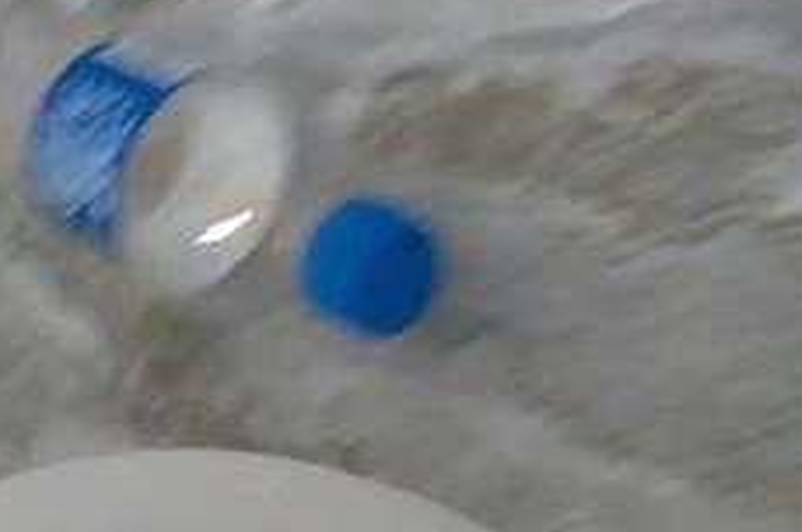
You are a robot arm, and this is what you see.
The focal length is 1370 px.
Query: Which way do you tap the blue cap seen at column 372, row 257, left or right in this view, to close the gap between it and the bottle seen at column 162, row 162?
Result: left
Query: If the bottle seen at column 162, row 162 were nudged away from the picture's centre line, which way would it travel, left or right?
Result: left
